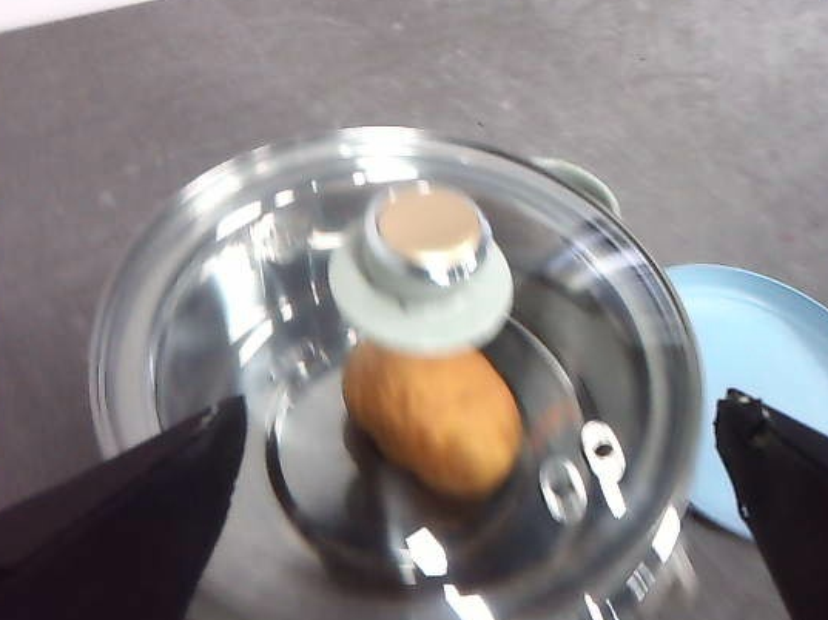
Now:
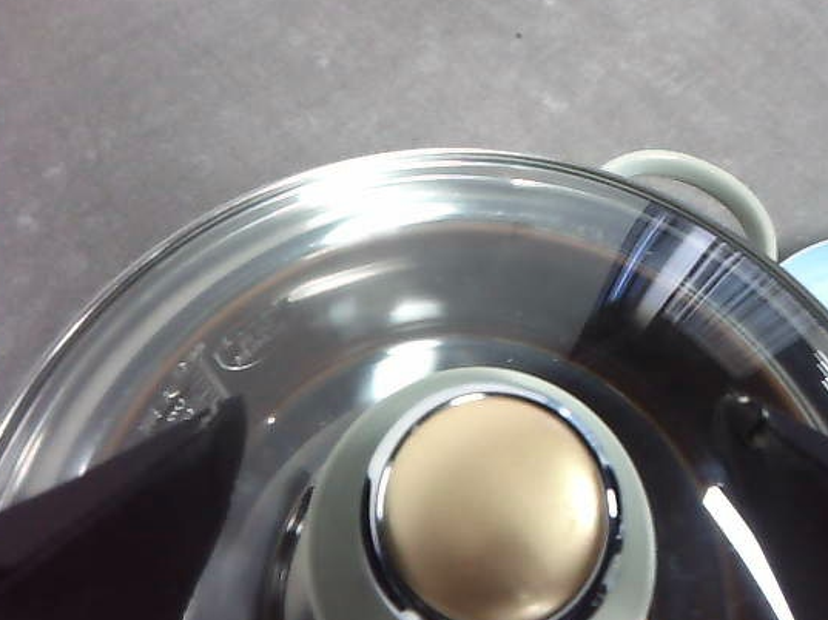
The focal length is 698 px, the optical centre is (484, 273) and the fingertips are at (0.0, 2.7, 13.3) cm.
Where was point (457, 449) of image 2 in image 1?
[415, 207]
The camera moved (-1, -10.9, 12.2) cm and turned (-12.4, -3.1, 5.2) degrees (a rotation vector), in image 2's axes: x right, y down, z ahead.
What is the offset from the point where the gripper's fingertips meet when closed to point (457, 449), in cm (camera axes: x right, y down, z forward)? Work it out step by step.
Match in image 1: (415, 207)
Lens distortion: small
Corrected for the turn = (415, 207) rotated by (12.4, 3.1, -5.2) degrees = (438, 55)
Disparity in y = 55 - 449 = -394 px
Pixels from centre = 55 - 273 = -218 px
Depth = (focal length × move down - pixels from centre × move ahead) / disparity = (698 × (-10.9) - (-218) × 12.2) / (-394) = (-7608.2 - (-2659.6)) / (-394) = -4948.6 / (-394) = 12.6 cm
Right of the camera = (x - centre x) × depth / focal length = (457 - 484) × 12.6 / 698 = -0.5 cm
Down from the camera = (y - centre y) × depth / focal length = (449 - 273) × 12.6 / 698 = 3.2 cm
Offset = (right, down, depth) - fingertips = (-0.5, 3.2, 12.6) - (0.0, 2.7, 13.3) = (-0.5, 0.5, -0.7) cm
Would closing now pinch that exact spot? yes
